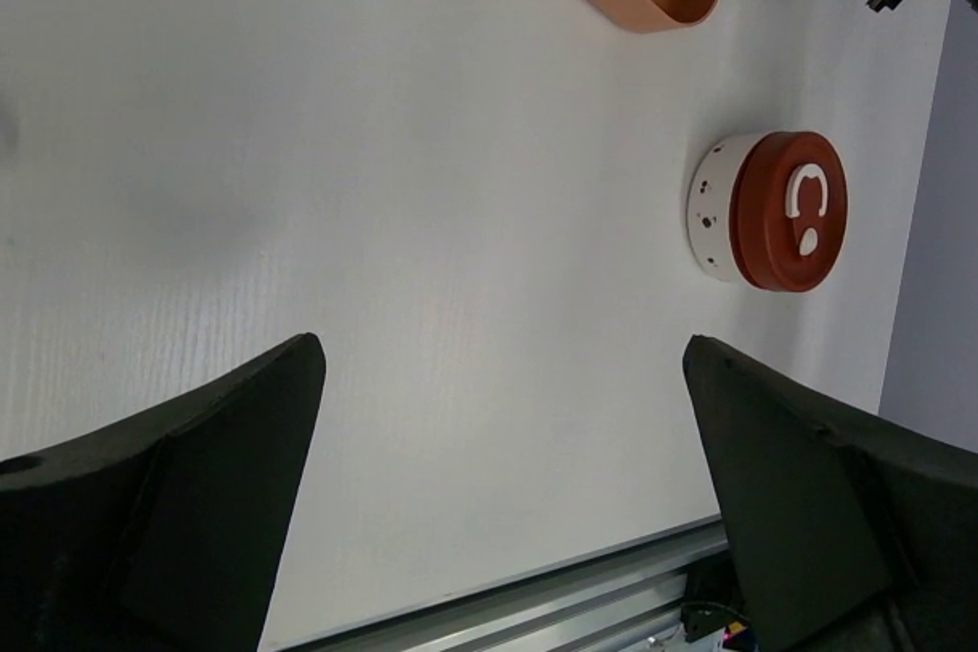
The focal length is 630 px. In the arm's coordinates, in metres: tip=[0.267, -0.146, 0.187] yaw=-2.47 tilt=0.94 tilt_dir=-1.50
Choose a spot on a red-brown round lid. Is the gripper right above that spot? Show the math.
Red-brown round lid: pixel (790, 206)
Spot straight below the gripper: (280, 270)
Error right in the image ≈ 0.321 m
Error up in the image ≈ 0.027 m
Image right, in the arm's axes = (cos(yaw), sin(yaw)) = (cos(-2.47), sin(-2.47)) = (-0.783, -0.622)
Image up, in the arm's axes = (-sin(yaw), cos(yaw)) = (0.622, -0.783)
Move = error right × image right + error up × image up = 0.321 × (-0.783, -0.622) + 0.027 × (0.622, -0.783) = (-0.235, -0.221) m
Goal = tip + move = (0.267, -0.146) + (-0.235, -0.221) = (0.032, -0.367) m
Distance to move = √((-0.235)² + (-0.221)²) = 0.323 m
Lined up (within 0.02 m)? 0.323 ≥ 0.02, so no
